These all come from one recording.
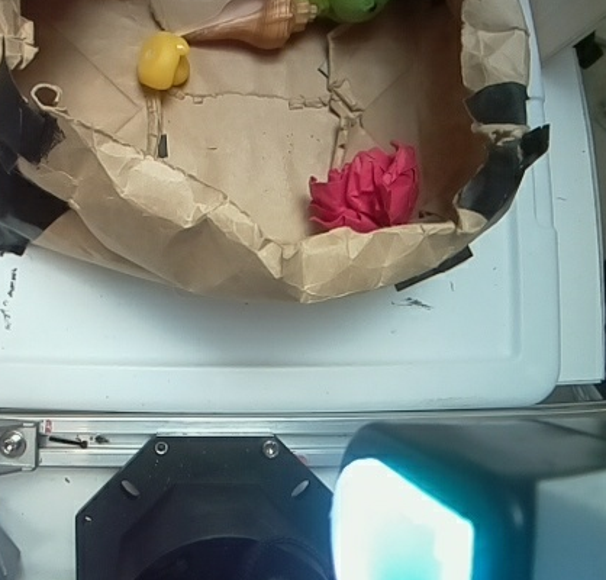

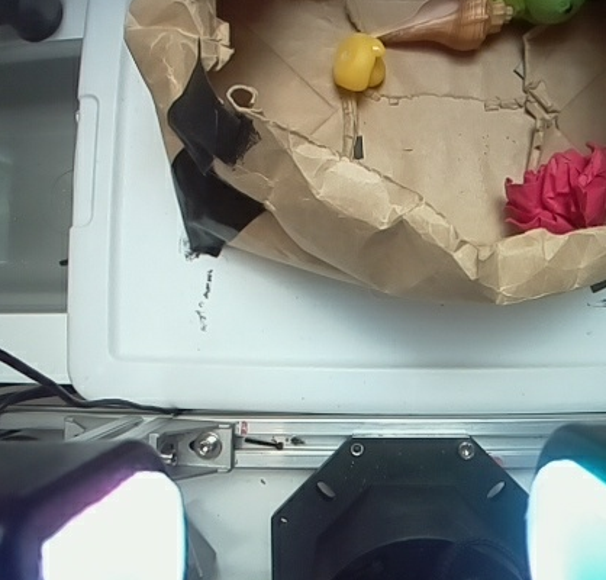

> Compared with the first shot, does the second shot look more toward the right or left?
left
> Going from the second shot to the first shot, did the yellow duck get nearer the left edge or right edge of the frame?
left edge
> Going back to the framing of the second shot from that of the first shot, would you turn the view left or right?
left
